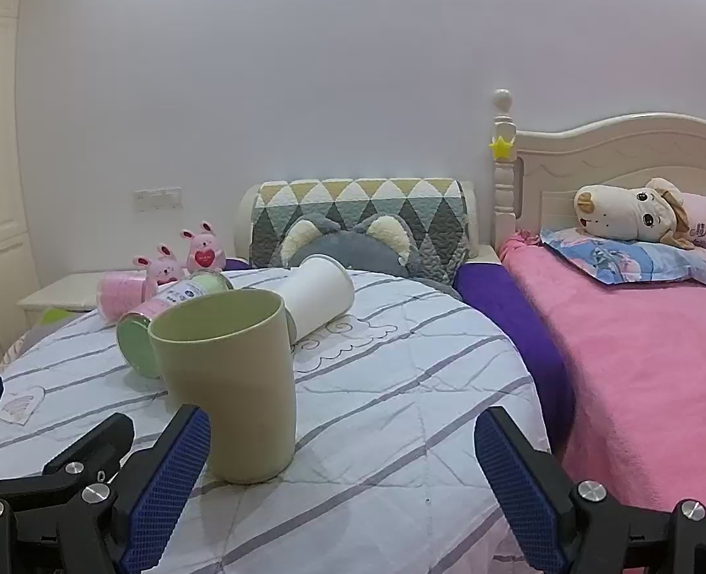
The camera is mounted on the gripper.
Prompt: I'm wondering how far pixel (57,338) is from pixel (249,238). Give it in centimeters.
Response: 85.7 centimeters

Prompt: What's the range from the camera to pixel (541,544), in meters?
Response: 0.067 meters

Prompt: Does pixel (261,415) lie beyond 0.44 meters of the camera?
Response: no

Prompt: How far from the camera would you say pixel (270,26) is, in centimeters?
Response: 115.3 centimeters

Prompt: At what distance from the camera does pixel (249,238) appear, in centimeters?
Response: 123.4 centimeters

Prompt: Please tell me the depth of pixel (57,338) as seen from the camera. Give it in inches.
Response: 16.0 inches

